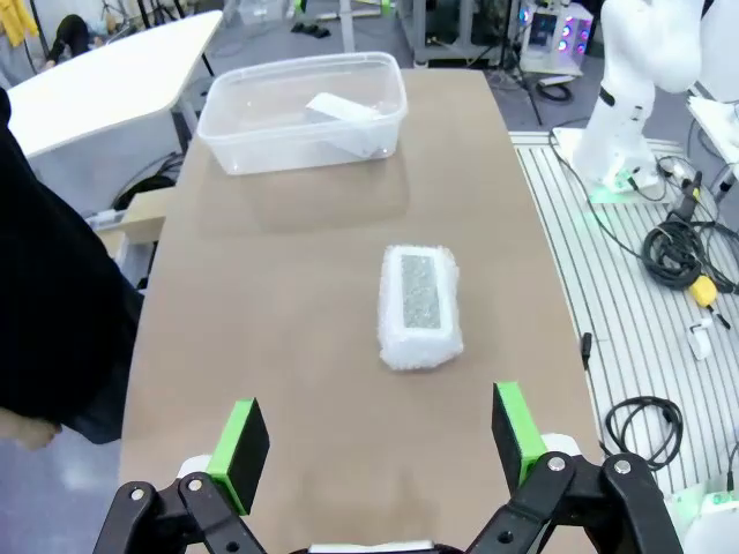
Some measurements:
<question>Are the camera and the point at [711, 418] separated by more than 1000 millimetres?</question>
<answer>No.</answer>
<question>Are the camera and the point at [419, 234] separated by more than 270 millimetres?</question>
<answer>Yes.</answer>
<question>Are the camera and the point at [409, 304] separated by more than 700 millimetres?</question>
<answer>No.</answer>
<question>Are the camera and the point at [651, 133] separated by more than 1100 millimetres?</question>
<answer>Yes.</answer>
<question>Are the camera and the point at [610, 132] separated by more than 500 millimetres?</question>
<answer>Yes.</answer>
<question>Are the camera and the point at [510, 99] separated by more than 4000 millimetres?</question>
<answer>No.</answer>
